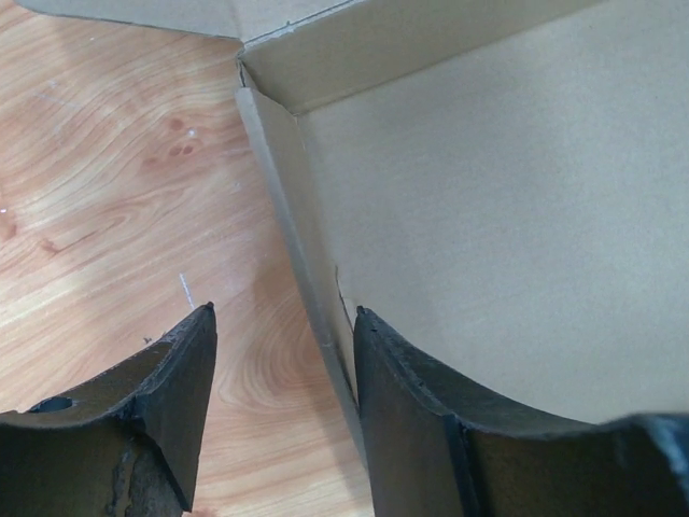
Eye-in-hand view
Input: Along the approach direction, how far must the gripper still advance to reach the box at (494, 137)?
Output: approximately 7 cm
Input: Relative to the hand, does the box fall on the left or right?
Output: right
